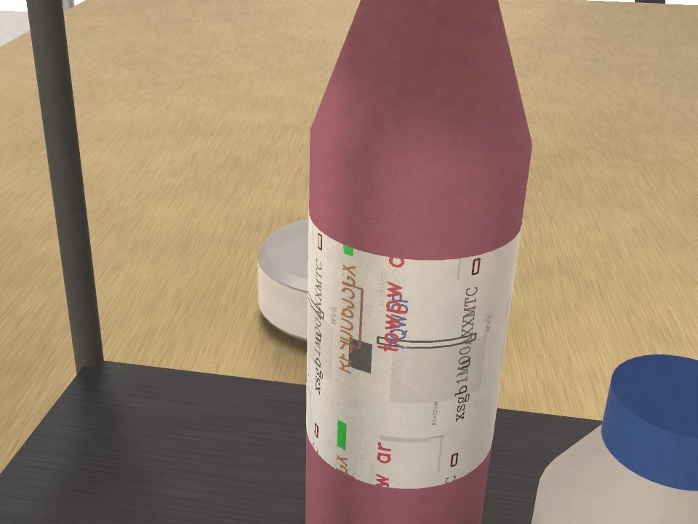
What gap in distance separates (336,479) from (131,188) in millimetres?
377

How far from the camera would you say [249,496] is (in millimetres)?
304

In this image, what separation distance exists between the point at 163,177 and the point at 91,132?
118 mm

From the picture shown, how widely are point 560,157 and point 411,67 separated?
492 mm

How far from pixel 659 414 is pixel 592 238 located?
382mm

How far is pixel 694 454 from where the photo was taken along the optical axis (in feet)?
0.557

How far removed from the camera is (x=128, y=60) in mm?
890

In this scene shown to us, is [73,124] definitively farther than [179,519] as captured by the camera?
Yes

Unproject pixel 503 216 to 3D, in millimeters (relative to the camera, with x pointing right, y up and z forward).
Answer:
(40, 12, 222)

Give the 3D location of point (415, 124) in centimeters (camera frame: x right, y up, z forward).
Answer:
(1.6, 3.3, 20.6)

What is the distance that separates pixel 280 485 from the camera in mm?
310

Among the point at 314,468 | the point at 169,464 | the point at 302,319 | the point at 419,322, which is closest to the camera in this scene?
the point at 419,322

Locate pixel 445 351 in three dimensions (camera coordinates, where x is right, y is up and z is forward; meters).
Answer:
(0.026, -0.024, 0.232)

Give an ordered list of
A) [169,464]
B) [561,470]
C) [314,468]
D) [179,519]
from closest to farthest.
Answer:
[561,470] < [314,468] < [179,519] < [169,464]

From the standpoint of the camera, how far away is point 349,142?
21.4 centimetres

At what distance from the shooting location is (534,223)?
22.03 inches

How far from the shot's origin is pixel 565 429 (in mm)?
344

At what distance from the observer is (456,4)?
0.203 m

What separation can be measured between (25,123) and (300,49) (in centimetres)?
34.9

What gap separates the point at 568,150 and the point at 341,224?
0.504m

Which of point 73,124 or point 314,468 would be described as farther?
point 73,124

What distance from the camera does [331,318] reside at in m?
0.238
